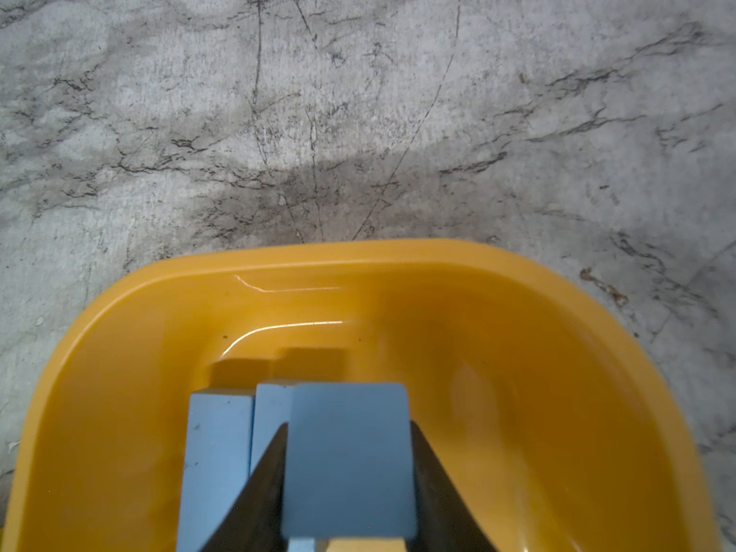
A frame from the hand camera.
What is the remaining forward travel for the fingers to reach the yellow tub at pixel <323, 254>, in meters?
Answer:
0.012 m
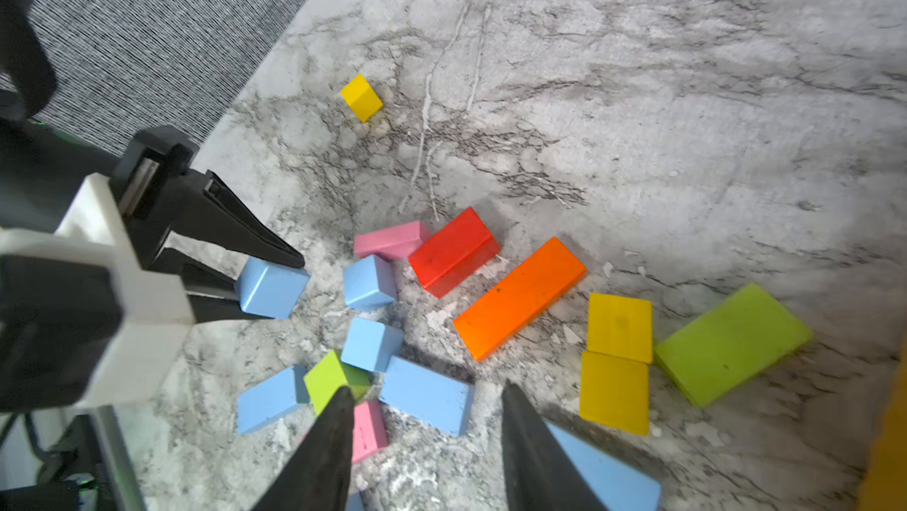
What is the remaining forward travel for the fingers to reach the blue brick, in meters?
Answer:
0.086 m
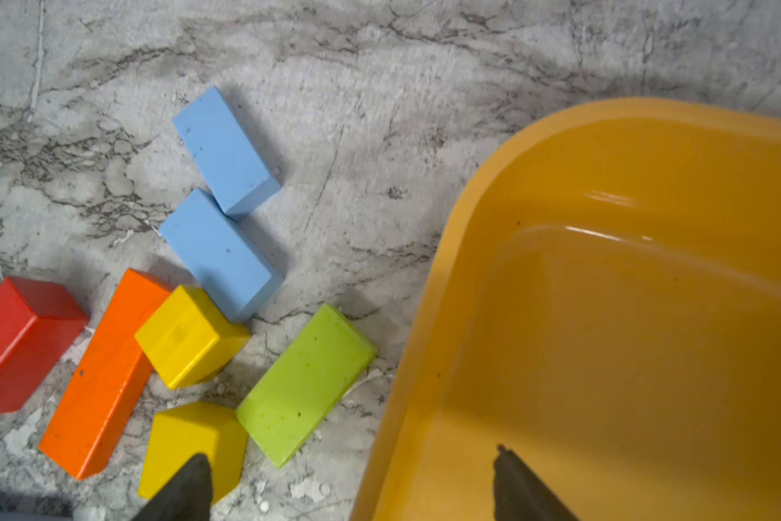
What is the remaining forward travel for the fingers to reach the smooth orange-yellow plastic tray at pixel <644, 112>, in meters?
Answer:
0.043 m
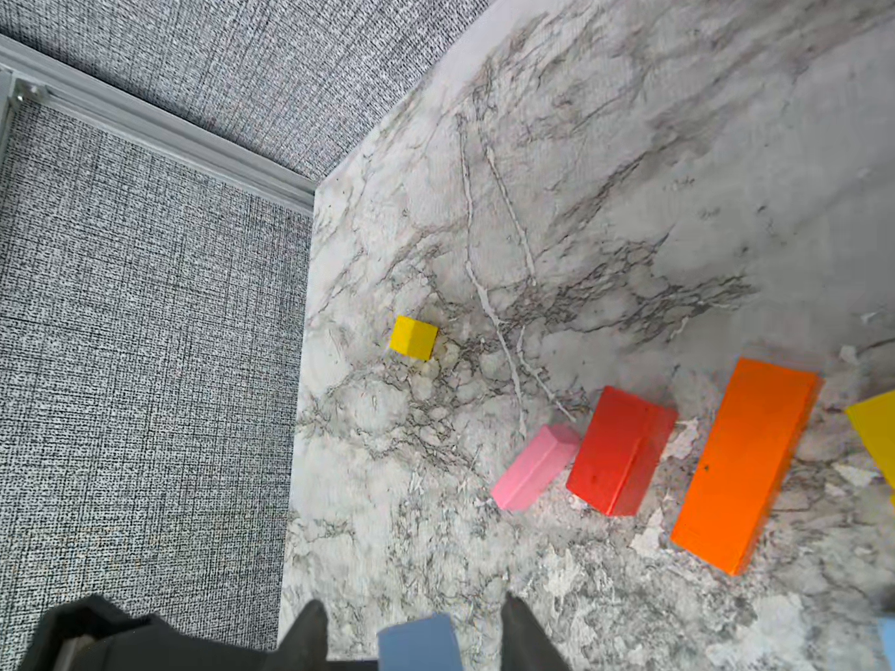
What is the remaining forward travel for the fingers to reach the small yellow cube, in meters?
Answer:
0.314 m
